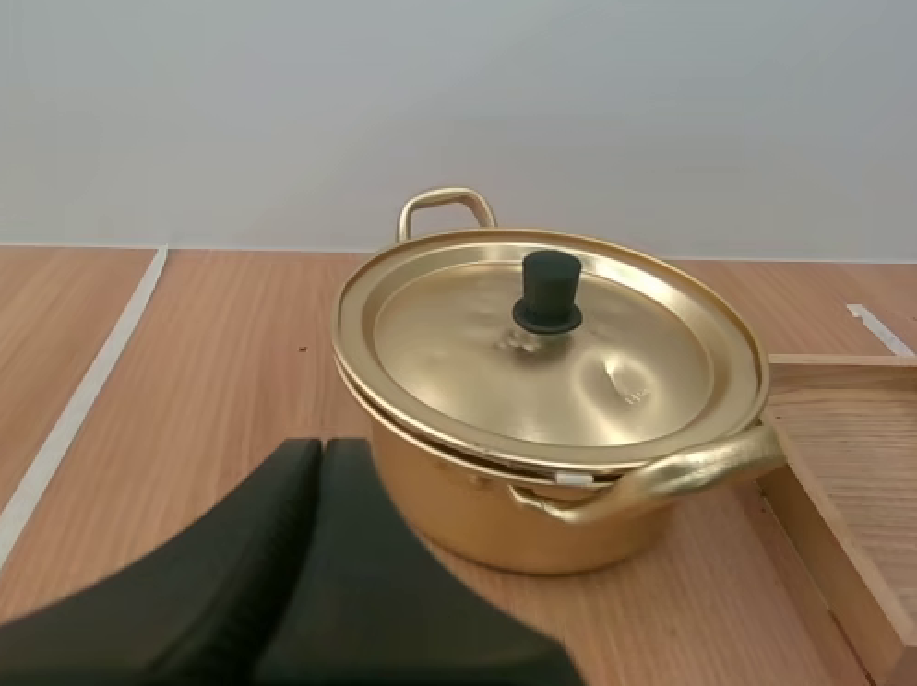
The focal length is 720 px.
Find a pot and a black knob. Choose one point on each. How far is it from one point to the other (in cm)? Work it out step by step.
Pot: at (556, 386), depth ≈ 25.5 cm
Black knob: at (547, 310), depth ≈ 27.7 cm
Difference in the image plane ≈ 2.6 cm
Depth difference = 27.7 − 25.5 = 2.2 cm
Total distance = √(difference in the image plane² + depth difference²) = √(2.6² + 2.2²) = 3.4 cm
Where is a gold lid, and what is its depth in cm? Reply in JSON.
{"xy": [657, 375], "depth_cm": 26.6}
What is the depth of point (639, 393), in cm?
25.5
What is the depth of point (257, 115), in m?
0.450
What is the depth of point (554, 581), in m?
0.270
